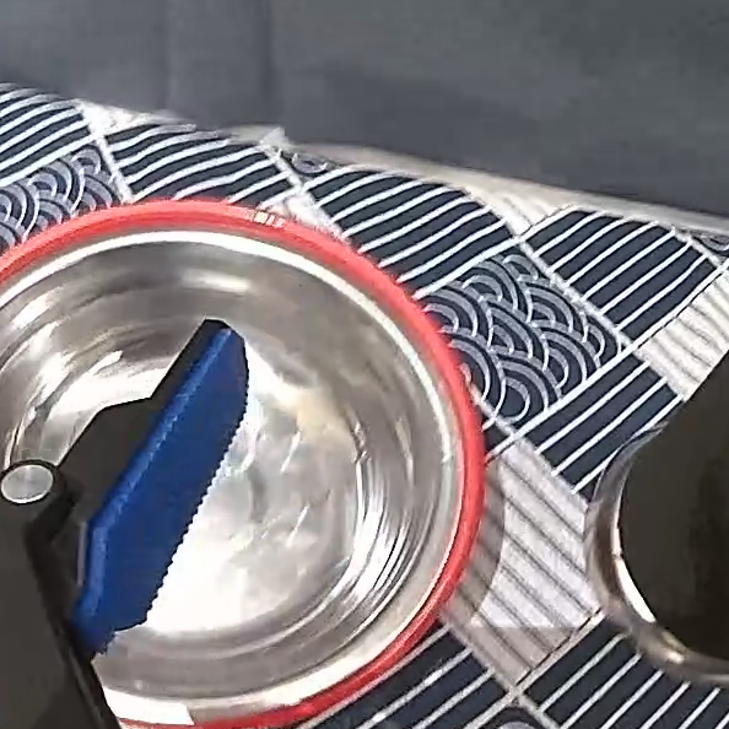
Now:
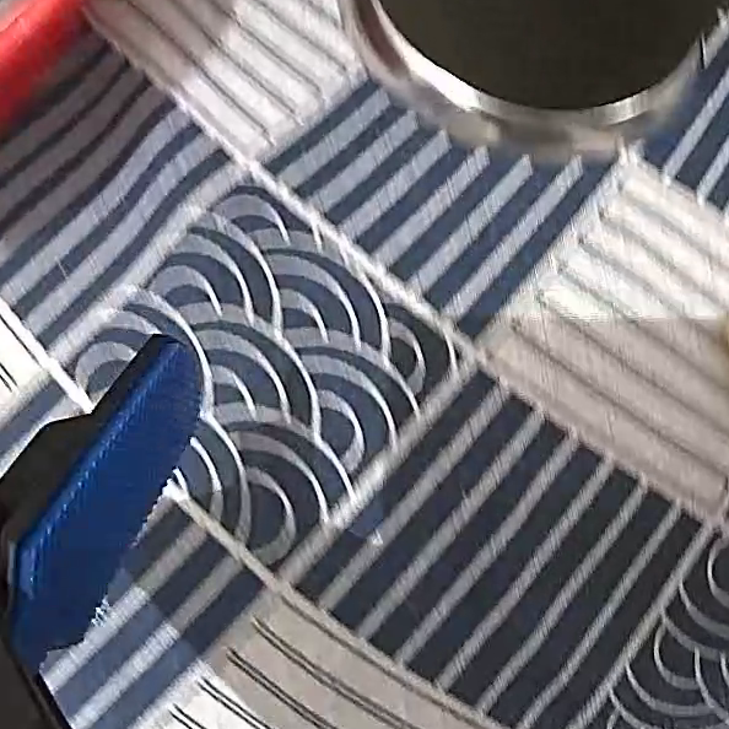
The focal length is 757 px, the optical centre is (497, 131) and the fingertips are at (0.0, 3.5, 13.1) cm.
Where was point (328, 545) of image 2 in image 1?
out of view
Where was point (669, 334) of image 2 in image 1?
out of view
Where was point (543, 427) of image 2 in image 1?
out of view
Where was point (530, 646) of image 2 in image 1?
out of view
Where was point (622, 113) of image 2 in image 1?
out of view
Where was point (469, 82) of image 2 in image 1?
[688, 642]
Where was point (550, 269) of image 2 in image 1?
out of view
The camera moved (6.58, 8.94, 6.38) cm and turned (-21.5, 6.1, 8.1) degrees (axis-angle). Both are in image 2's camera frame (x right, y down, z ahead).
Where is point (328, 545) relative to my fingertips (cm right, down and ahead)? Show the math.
In image 1: out of view, so can't triangulate
Estimated depth ≈ 14.7 cm
Right of the camera ≈ -3.7 cm
Down from the camera ≈ 9.2 cm
From the fingertips = (right, down, depth) − fingertips = (-3.7, 9.2, 14.7) − (0.0, 3.5, 13.1) = (-3.7, 5.7, 1.6) cm
Would the fingertips close on that exact spot? no
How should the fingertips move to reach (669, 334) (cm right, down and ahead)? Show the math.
In image 1: out of view, so can't triangulate
Estimated depth ≈ 19.2 cm
Right of the camera ≈ 4.6 cm
Down from the camera ≈ 5.4 cm
From the fingertips = (right, down, depth) − fingertips = (4.6, 5.4, 19.2) − (0.0, 3.5, 13.1) = (4.6, 1.9, 6.1) cm
Would the fingertips close on that exact spot? no
